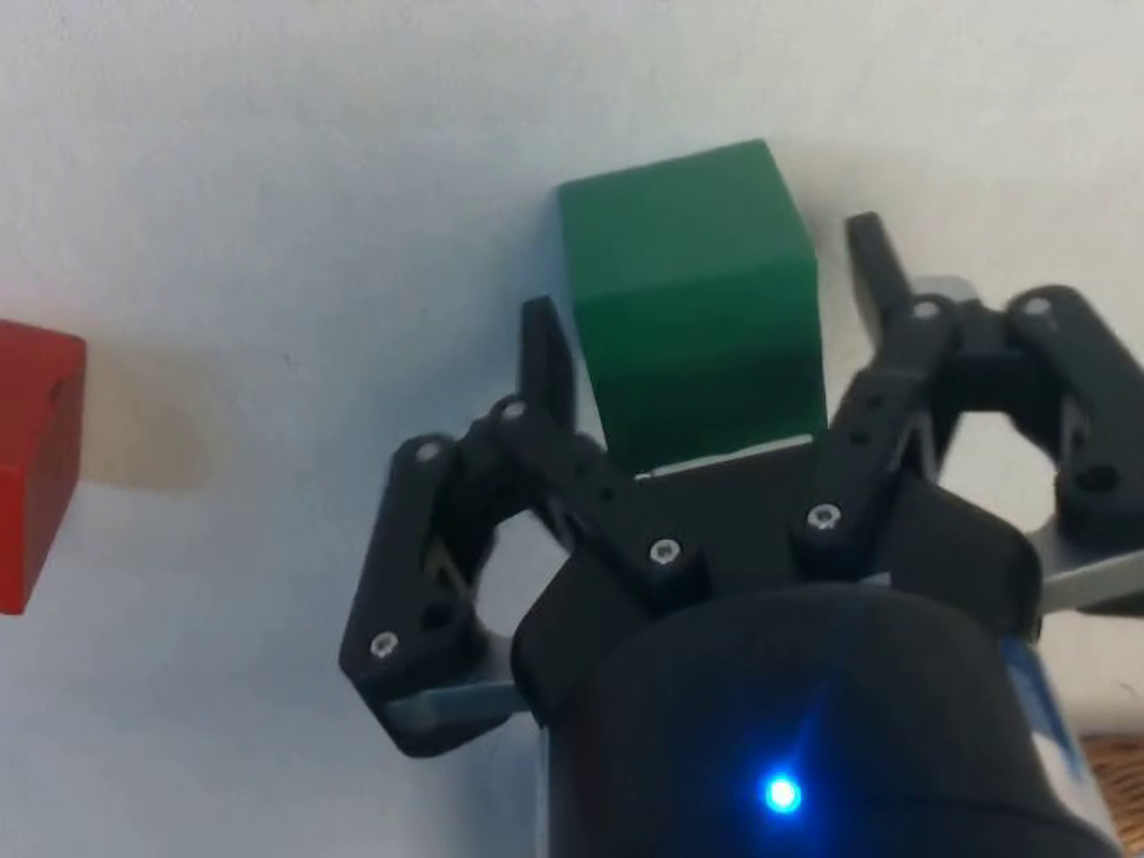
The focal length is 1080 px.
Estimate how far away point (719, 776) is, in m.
0.107
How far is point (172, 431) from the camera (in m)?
0.290
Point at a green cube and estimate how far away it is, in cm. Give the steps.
Location: (689, 267)
Endpoints: (577, 331), (815, 281)
Apparent size = √((815 − 577)² + (331 − 281)²) = 243 px
Real size ≈ 4.6 cm
Distance = focal length × real size ÷ apparent size = 1080 × 4.6 ÷ 243 = 20.4 cm
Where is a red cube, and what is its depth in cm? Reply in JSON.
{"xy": [27, 465], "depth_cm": 23.3}
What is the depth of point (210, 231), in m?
0.254
